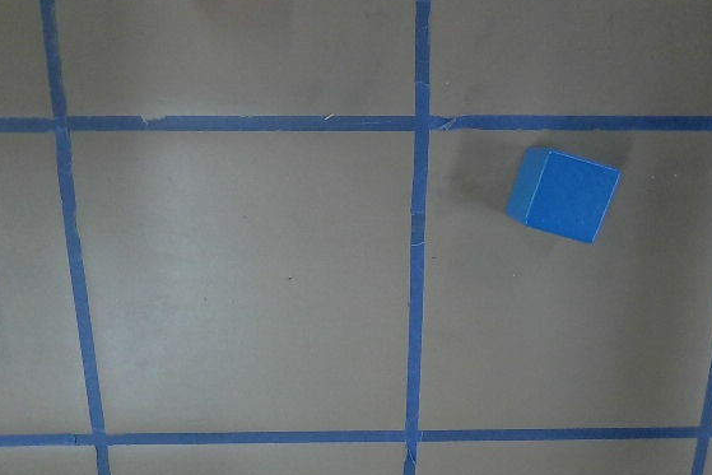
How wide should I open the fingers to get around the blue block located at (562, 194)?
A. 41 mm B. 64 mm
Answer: B
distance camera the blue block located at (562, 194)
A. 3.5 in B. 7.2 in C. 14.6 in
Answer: C
